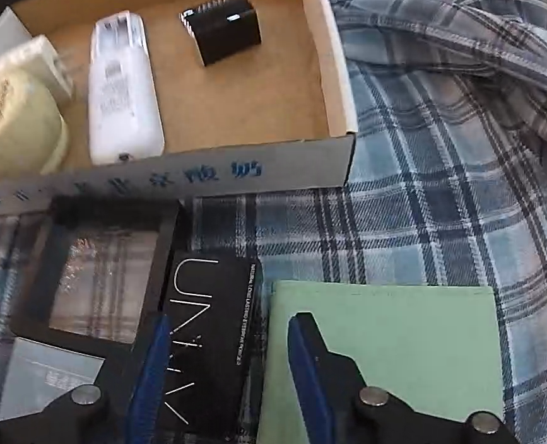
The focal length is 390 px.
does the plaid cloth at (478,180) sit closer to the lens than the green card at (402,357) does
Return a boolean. false
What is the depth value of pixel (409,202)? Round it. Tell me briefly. Pixel (409,202) appears at a camera distance of 0.17 metres.
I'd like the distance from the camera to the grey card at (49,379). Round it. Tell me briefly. The grey card at (49,379) is at a depth of 0.12 metres.
